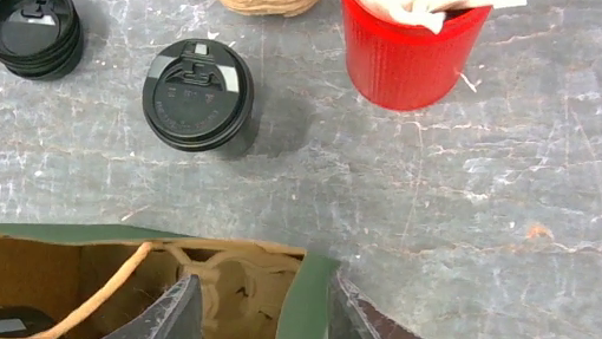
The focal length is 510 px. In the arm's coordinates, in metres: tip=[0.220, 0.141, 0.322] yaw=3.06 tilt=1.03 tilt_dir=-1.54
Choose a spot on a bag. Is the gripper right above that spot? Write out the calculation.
Bag: pixel (266, 313)
Where the gripper would land: (335, 295)
Gap right in the picture ~ -0.058 m
Gap up in the picture ~ -0.016 m
Picture right, in the arm's axes = (cos(yaw), sin(yaw)) = (cos(3.06), sin(3.06)) = (-0.997, 0.082)
Picture up, in the arm's axes = (-sin(yaw), cos(yaw)) = (-0.082, -0.997)
Move = gap right * picture right + gap up * picture up = -0.058 * (-0.997, 0.082) + (-0.016) * (-0.082, -0.997) = (0.059, 0.011) m
Goal = tip + move = (0.220, 0.141) + (0.059, 0.011) = (0.279, 0.152) m
Distance to move = sqrt(0.059**2 + 0.011**2) = 0.060 m
Lined up (within 0.02 m)? 0.060 >= 0.02, so no
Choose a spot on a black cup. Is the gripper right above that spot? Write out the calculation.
Black cup: pixel (200, 80)
Where the gripper would land: (335, 295)
Gap right in the picture ~ -0.094 m
Gap up in the picture ~ 0.164 m
Picture right, in the arm's axes = (cos(yaw), sin(yaw)) = (cos(3.06), sin(3.06)) = (-0.997, 0.082)
Picture up, in the arm's axes = (-sin(yaw), cos(yaw)) = (-0.082, -0.997)
Move = gap right * picture right + gap up * picture up = -0.094 * (-0.997, 0.082) + 0.164 * (-0.082, -0.997) = (0.080, -0.171) m
Goal = tip + move = (0.220, 0.141) + (0.080, -0.171) = (0.300, -0.030) m
Distance to move = sqrt(0.080**2 + (-0.171)**2) = 0.189 m
Lined up (within 0.02 m)? 0.189 >= 0.02, so no
